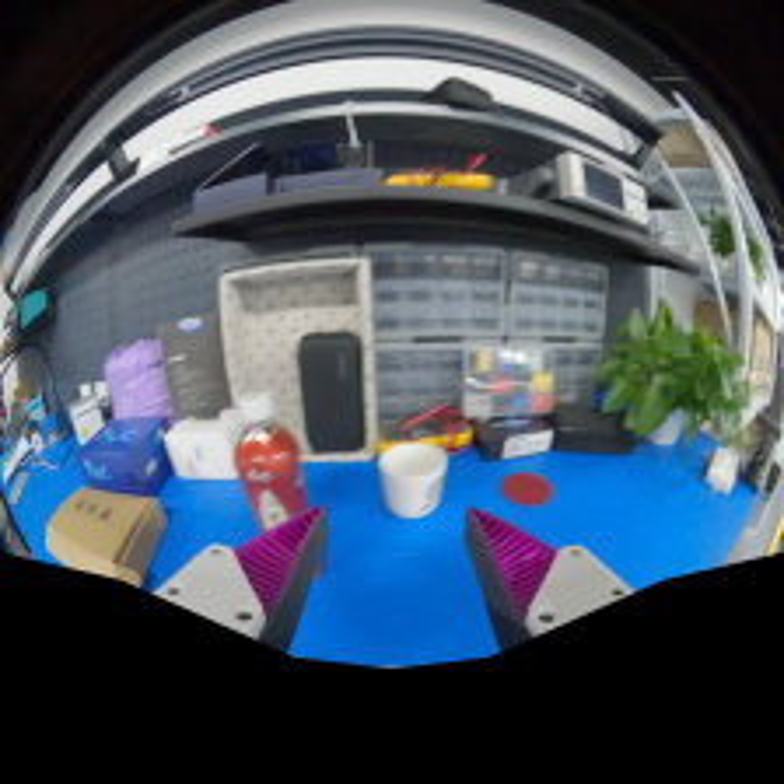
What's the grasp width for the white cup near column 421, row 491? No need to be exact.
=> 77 mm
